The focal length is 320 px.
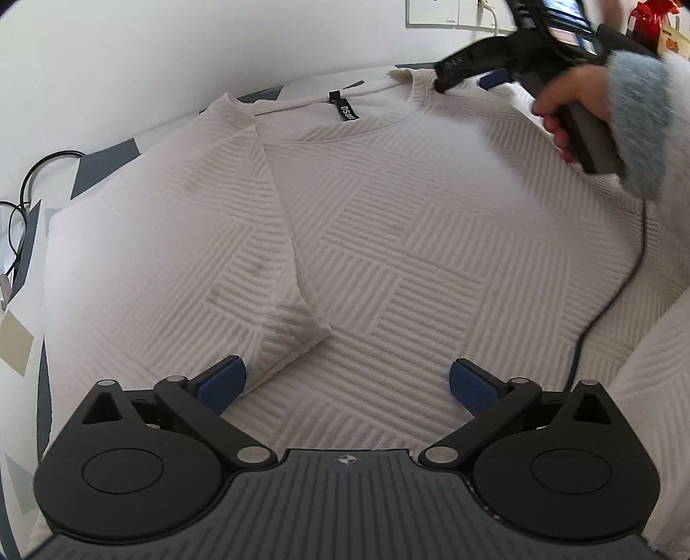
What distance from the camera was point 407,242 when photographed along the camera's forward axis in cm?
20.7

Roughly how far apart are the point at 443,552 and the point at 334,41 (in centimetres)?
48.3

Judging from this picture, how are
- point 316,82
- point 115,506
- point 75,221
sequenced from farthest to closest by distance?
point 316,82
point 75,221
point 115,506

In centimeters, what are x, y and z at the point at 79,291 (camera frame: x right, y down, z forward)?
(-22.0, 0.5, 19.9)

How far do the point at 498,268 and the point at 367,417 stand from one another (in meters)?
0.125

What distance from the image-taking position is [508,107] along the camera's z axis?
29.1cm

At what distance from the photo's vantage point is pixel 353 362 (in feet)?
0.544

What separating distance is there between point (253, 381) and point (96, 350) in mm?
127

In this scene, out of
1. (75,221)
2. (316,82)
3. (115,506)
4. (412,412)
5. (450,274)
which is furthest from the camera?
(316,82)

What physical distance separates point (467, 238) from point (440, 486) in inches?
7.24

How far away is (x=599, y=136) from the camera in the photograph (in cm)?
17.1

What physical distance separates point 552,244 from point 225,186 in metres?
0.259

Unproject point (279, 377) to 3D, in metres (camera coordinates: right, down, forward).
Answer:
(-0.036, 0.048, 0.163)

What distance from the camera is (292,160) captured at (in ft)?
0.844

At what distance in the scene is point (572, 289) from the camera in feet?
0.604

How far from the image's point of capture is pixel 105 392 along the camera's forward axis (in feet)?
0.243

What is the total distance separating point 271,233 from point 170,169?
0.145m

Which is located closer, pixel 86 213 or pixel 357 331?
pixel 357 331

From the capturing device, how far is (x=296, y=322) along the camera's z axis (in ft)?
0.554

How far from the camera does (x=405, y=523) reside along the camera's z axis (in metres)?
0.042

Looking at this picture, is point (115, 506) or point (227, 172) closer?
point (115, 506)

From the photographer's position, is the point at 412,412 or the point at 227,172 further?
the point at 227,172

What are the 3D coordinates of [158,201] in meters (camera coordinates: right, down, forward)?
(-0.163, -0.073, 0.239)
